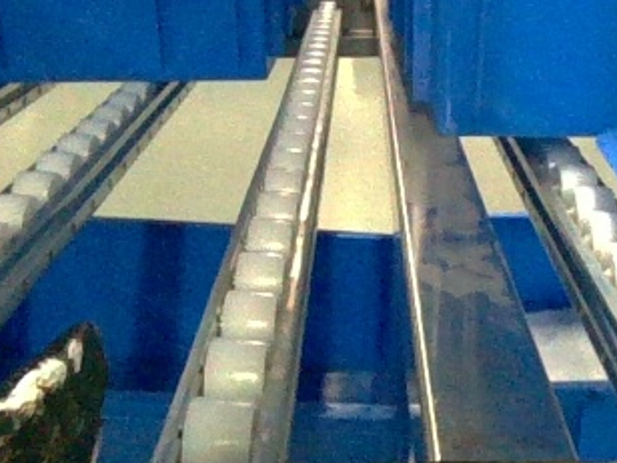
### If you measured straight from the conveyor at pixel (267, 267) to the surface at (481, 393) with a ruler, what would you get, in centimeters? No need to be exact. Tell me briefly.
Just about 14 cm.

### Based on this photo, what's the distance between the surface at (451, 103) and the surface at (127, 119), in centimeters? No need to be exact. Answer in a sentence.
The distance is about 29 cm.

### Which would the camera see as farther away: the conveyor at pixel (267, 267) or the surface at (451, 103)? Tell me briefly.
The surface at (451, 103), I'd say.

### Along the camera's optical axis, how much farther is the surface at (79, 201) than the surface at (481, 393), in centimeters? No need to be exact. Tell me briefly.
Approximately 25 cm.

